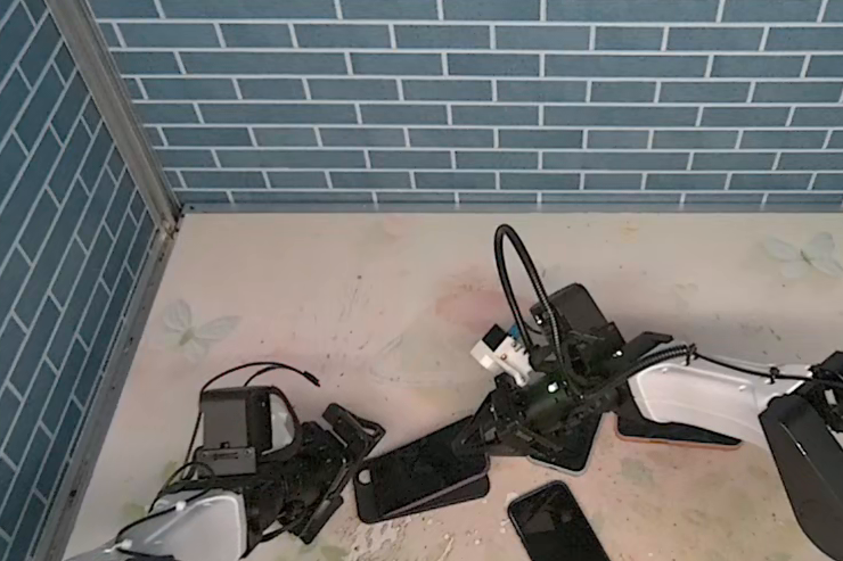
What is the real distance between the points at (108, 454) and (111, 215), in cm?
33.3
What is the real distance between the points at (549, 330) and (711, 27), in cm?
46.6
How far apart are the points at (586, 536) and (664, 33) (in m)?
0.613
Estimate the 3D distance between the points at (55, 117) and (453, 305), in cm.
53.0
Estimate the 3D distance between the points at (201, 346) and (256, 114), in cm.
32.1
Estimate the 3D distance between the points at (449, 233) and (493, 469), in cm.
38.9
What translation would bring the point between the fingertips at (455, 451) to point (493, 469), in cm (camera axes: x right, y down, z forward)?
4.0, 3.1, 5.1
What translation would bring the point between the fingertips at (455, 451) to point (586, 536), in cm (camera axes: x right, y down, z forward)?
14.3, 9.2, -0.7
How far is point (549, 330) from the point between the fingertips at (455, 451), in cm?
18.9
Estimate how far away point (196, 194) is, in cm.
125.6
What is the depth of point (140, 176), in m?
1.197
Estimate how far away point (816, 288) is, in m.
1.160
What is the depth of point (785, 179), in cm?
123.8
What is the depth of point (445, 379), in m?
1.046
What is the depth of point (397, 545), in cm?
91.4
